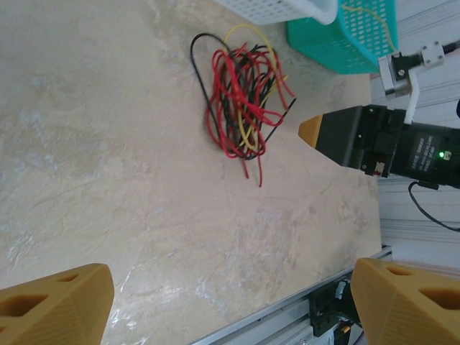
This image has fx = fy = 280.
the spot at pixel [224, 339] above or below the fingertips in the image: below
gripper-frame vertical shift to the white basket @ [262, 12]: 9.8 cm up
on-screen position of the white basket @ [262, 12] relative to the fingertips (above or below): above
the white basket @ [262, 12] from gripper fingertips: 35.8 cm
